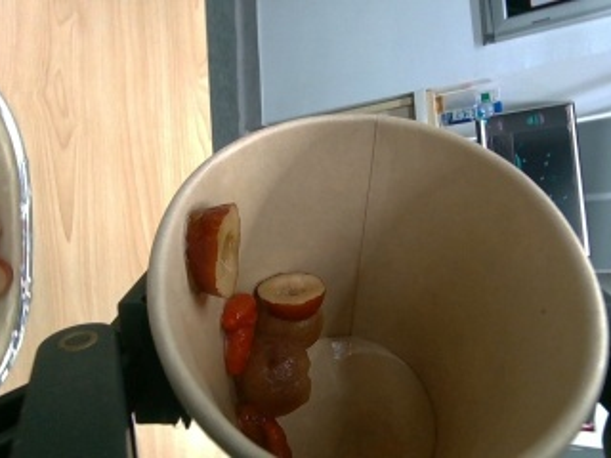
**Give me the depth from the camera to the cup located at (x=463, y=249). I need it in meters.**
0.103

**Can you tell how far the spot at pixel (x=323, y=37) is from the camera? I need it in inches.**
60.4

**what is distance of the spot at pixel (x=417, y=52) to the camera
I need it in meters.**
1.387

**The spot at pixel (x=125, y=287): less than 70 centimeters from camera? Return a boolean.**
true

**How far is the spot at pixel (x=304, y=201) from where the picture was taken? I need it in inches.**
4.5

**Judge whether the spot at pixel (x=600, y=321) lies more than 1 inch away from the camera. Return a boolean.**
true

